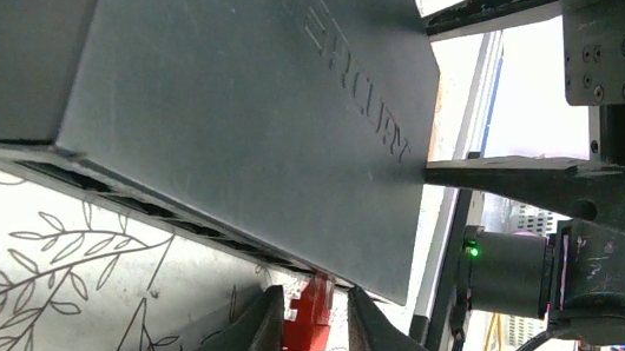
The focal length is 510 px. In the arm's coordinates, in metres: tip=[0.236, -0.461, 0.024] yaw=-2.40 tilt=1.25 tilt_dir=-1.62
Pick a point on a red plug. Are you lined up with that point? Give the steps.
Red plug: at (307, 330)
Going straight down, the gripper lands at: (314, 290)
Gap right in the image ~ -0.012 m
Gap up in the image ~ -0.008 m
Image right, in the arm's axes = (cos(yaw), sin(yaw)) = (cos(-2.40), sin(-2.40)) = (-0.737, -0.675)
Image up, in the arm's axes = (-sin(yaw), cos(yaw)) = (0.675, -0.737)
Move = gap right * image right + gap up * image up = -0.012 * (-0.737, -0.675) + (-0.008) * (0.675, -0.737) = (0.003, 0.014) m
New position = tip + move = (0.236, -0.461) + (0.003, 0.014) = (0.239, -0.447) m
Length of the move = sqrt(0.003**2 + 0.014**2) = 0.014 m
Lined up (within 0.02 m)? 0.014 < 0.02, so yes
